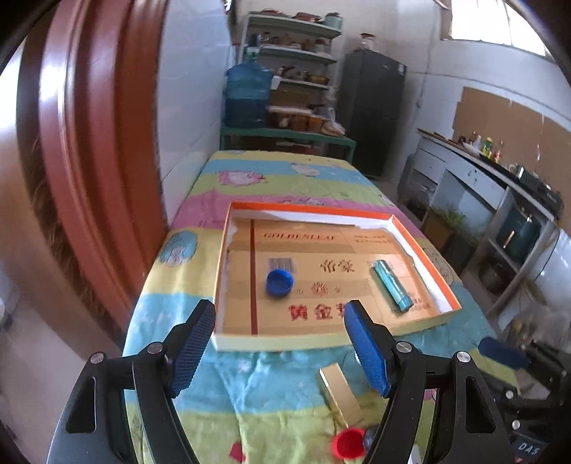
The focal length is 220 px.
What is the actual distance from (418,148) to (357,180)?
1.22m

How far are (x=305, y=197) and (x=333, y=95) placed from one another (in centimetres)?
209.0

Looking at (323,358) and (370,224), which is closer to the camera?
(323,358)

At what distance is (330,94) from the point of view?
1867 mm

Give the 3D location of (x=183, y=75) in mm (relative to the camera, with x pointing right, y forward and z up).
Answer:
(-177, 281, 305)

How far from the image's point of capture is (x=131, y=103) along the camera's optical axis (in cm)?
15.6

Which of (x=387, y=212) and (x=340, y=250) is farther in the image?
(x=387, y=212)

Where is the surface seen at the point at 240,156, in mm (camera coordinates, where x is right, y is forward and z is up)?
(-131, 663, 285)

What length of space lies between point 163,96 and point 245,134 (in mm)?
971

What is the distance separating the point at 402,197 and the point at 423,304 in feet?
5.56

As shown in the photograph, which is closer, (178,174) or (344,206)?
(178,174)

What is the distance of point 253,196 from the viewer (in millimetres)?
436

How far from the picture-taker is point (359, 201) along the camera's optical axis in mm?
490

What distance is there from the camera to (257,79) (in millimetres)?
957

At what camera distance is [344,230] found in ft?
1.22

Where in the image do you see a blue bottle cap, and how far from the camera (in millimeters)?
(279, 282), 248 millimeters

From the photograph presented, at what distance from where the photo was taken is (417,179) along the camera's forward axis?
145.8 centimetres

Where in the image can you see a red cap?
(348, 444)

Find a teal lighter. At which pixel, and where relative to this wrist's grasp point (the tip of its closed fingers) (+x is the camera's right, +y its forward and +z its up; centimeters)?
(392, 285), offset (14.7, 13.1, -1.9)

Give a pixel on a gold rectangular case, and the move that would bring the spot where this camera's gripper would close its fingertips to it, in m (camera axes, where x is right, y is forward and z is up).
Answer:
(340,396), offset (0.050, 0.016, -0.091)

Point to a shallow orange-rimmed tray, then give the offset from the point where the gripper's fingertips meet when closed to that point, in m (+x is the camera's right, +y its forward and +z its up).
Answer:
(310, 210), offset (0.049, 0.232, 0.091)

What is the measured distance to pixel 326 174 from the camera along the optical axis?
61.3 cm
